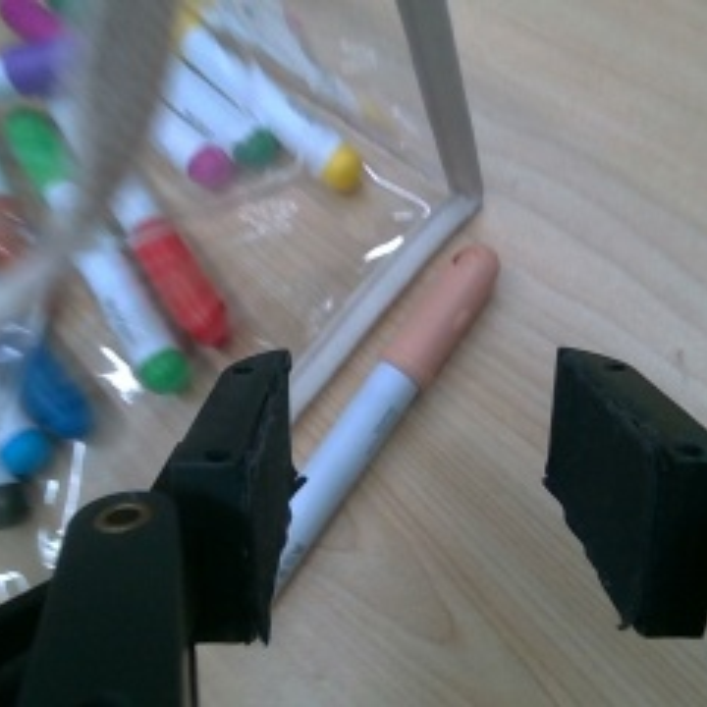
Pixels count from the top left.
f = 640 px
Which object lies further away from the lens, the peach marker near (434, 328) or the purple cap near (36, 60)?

The purple cap is the farther one.

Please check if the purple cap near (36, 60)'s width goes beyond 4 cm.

No.

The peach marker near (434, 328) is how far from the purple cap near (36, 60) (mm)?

It comes to 171 mm.

